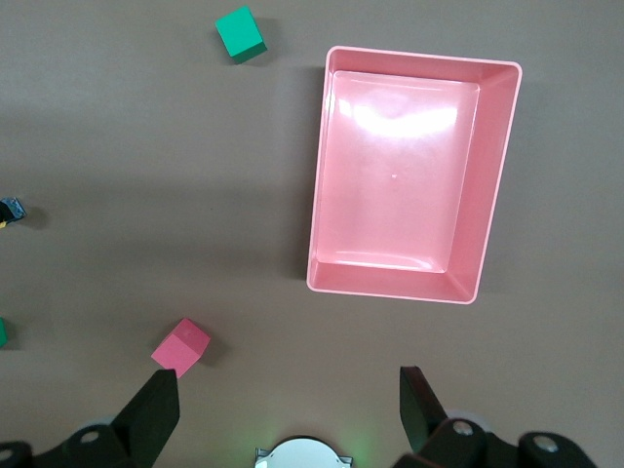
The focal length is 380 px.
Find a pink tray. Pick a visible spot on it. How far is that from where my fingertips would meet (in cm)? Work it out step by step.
Where the fingertips would meet: at (289, 372), depth ~ 16.4 cm
Pink tray: at (416, 126), depth ~ 56.8 cm
Ahead = object depth - fingertip depth = 56.8 - 16.4 = 40.4 cm
Right of the fingertips ~ 16.6 cm
Down from the fingertips ~ -22.5 cm
Total distance = sqrt(ahead**2 + right**2 + down**2) = sqrt(40.4**2 + 16.6**2 + (-22.5)**2) = 49.1 cm
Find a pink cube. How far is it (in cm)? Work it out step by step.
Location: (180, 350)
Edges: (168, 336), (196, 360)
Size in pixels = sqrt((196 - 168)**2 + (360 - 336)**2) = 37 px
True size ~ 6.0 cm
Distance = focal length * true size / size in pixels = 380 * 6.0 / 37 = 61.6 cm
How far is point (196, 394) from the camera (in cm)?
69.9
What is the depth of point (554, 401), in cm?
68.1
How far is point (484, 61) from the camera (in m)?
0.462
